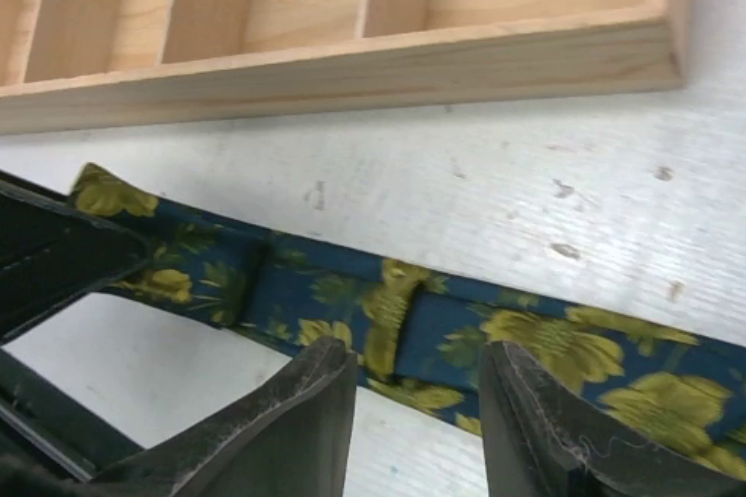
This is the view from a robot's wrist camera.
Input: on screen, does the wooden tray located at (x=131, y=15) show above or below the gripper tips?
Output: The wooden tray located at (x=131, y=15) appears above the gripper tips in the photo.
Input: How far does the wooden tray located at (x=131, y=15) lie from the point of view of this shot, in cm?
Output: It's about 39.3 centimeters away.
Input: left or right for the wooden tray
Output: Pretty sure it's left.
